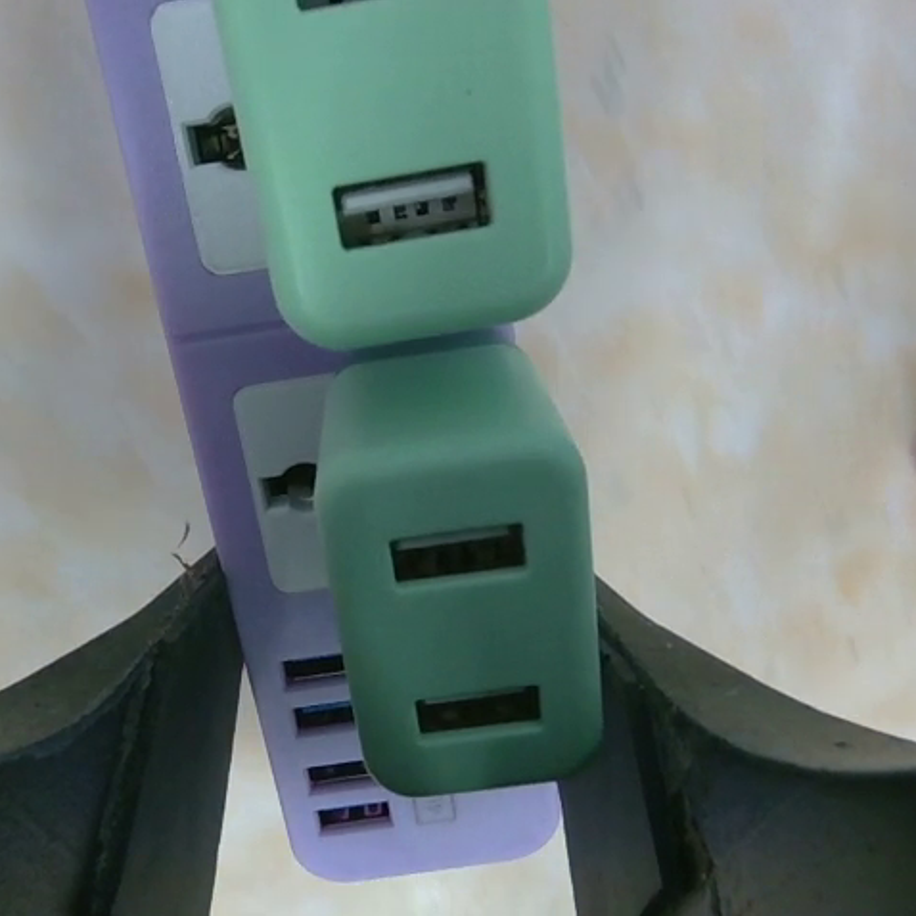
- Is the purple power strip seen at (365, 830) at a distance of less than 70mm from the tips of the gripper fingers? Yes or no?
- yes
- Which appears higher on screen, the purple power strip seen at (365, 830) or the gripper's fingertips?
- the gripper's fingertips
